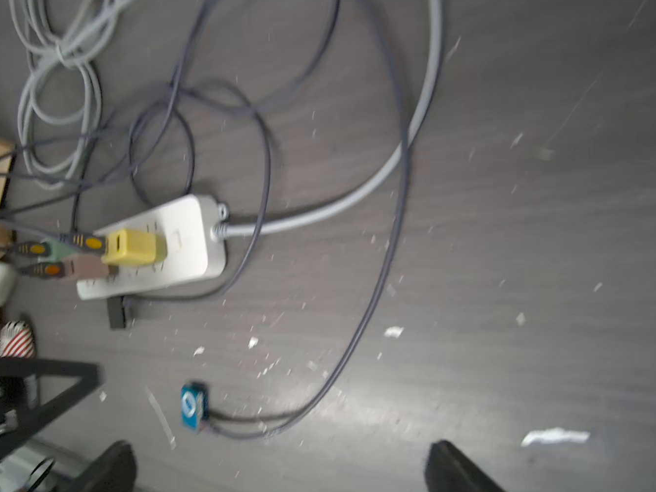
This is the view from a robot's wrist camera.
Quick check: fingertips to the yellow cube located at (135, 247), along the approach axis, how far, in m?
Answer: about 0.210 m
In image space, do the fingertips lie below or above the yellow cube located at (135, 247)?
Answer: below
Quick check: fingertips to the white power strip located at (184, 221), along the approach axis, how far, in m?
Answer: about 0.234 m
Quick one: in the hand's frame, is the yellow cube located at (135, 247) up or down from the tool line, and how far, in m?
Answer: down 0.029 m
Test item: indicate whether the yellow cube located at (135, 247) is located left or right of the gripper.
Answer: left
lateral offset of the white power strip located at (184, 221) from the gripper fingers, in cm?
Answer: left 9.9 cm
